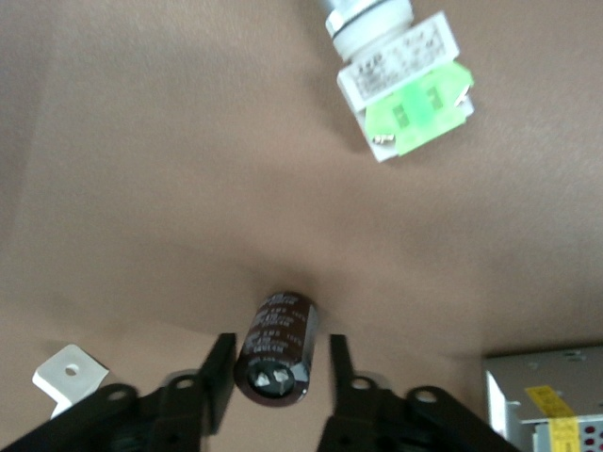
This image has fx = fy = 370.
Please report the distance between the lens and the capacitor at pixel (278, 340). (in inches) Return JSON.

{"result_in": 5.5}

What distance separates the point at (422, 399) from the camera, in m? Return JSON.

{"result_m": 0.106}

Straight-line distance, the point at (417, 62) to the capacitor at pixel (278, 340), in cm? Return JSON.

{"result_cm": 10.7}

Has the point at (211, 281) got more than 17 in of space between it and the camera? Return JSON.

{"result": false}

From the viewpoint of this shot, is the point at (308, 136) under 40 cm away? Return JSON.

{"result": true}

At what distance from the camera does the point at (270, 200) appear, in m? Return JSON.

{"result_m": 0.160}

